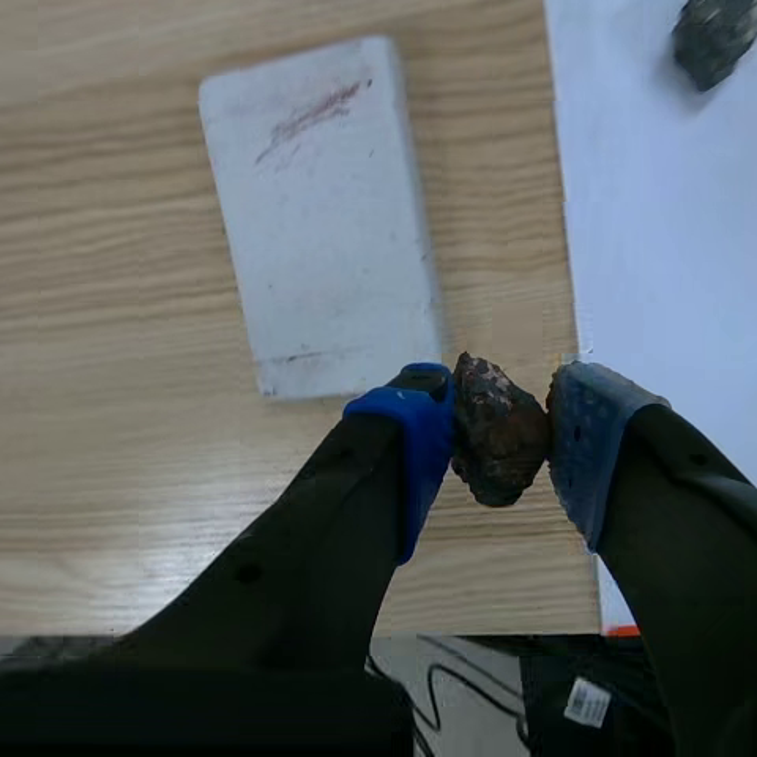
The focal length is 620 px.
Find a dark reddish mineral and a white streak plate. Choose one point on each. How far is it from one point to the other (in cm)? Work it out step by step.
Dark reddish mineral: pixel (500, 431), depth ≈ 13.5 cm
White streak plate: pixel (319, 221), depth ≈ 18.5 cm
Offset across the image ≈ 7.7 cm
Depth offset = 18.5 - 13.5 = 5.0 cm
Straight-line distance = √(offset across the image² + depth offset²) = √(7.7² + 5.0²) = 9.2 cm
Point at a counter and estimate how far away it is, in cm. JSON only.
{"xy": [81, 475], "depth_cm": 23.6}
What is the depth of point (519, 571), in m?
0.21
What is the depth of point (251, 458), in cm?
21.9
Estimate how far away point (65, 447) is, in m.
0.23
